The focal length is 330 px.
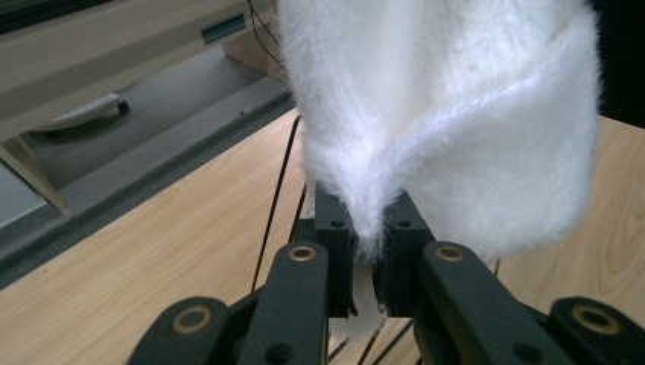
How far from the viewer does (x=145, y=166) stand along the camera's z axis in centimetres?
138.6

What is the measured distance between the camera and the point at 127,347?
12.24 inches

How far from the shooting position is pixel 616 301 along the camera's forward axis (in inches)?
12.05

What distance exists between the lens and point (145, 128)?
61.58 inches

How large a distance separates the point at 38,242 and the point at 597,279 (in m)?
1.544

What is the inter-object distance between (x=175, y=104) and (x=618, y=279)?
1.789 m

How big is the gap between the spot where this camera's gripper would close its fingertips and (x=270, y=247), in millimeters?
280

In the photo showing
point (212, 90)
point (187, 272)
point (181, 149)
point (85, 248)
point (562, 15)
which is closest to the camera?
point (562, 15)

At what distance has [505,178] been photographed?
107 millimetres

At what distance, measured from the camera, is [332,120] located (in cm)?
10.3

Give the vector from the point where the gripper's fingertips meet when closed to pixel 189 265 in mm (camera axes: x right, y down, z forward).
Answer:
(-158, 85, 253)

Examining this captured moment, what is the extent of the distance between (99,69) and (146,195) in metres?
0.473

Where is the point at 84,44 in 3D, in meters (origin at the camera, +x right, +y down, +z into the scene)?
(-0.776, -0.449, 1.065)

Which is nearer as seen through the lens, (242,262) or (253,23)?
(242,262)

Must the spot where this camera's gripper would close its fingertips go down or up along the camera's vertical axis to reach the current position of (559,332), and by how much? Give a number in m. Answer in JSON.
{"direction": "down", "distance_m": 0.017}

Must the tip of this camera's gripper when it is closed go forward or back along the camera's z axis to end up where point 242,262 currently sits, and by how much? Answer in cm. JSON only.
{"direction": "forward", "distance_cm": 25.1}

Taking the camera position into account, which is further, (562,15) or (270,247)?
(270,247)

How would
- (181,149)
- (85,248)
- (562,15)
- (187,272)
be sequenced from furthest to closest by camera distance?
(181,149) > (85,248) > (187,272) > (562,15)

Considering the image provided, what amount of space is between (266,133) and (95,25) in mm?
952

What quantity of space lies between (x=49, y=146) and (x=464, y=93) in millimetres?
1941

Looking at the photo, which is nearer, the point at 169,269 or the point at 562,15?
the point at 562,15

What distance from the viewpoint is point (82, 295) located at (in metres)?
0.351

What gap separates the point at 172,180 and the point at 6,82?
0.561 meters

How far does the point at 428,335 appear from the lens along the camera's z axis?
0.070m

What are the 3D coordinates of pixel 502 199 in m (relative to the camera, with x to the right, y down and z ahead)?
(0.060, 0.006, 0.109)

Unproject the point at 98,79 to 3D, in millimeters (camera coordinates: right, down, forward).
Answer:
(-786, -360, 1144)

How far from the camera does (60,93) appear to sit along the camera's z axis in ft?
3.553
